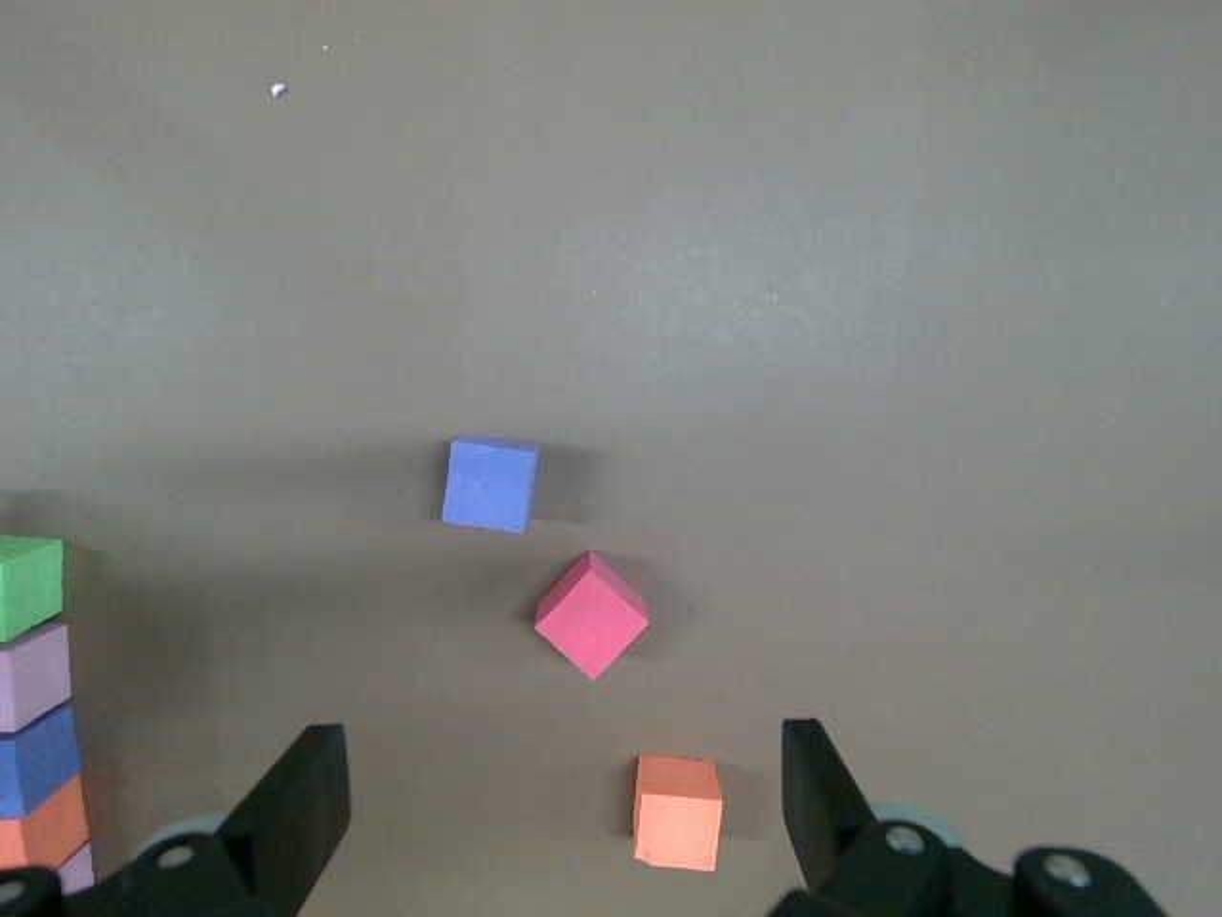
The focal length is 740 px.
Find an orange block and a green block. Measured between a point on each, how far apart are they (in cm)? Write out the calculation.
Orange block: pixel (676, 816), depth ≈ 55.5 cm
Green block: pixel (31, 562), depth ≈ 54.3 cm
Gap across the image ≈ 51.7 cm
Depth gap = 55.5 - 54.3 = 1.2 cm
Total distance = √(gap across the image² + depth gap²) = √(51.7² + 1.2²) = 51.7 cm
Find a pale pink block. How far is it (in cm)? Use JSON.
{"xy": [79, 870], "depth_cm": 59.9}
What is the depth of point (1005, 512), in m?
0.585
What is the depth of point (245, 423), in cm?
56.4
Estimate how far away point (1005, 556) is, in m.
0.590
